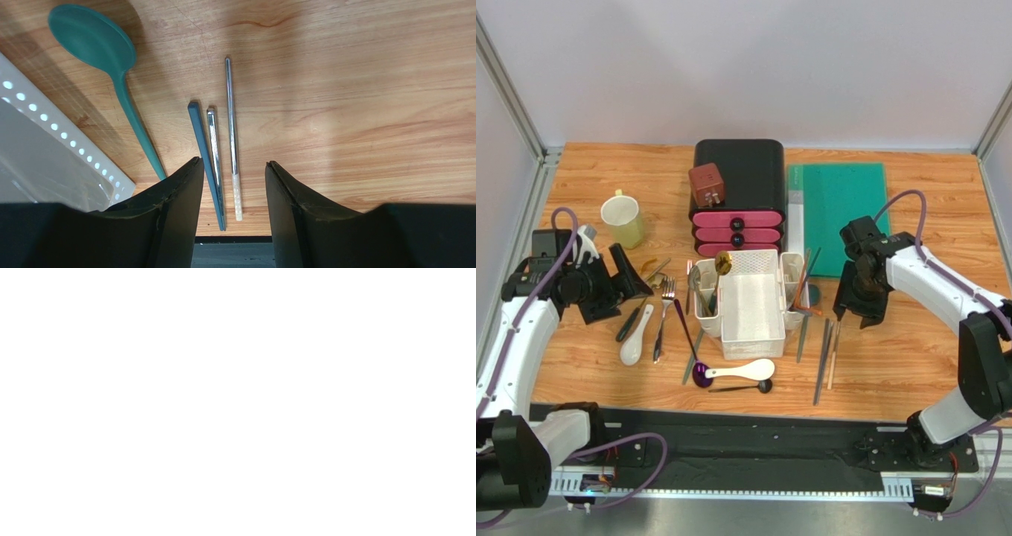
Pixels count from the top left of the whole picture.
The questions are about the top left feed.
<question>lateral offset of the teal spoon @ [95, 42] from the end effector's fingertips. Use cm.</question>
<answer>left 7.6 cm</answer>
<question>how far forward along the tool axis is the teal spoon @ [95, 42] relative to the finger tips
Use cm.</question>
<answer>3.9 cm</answer>
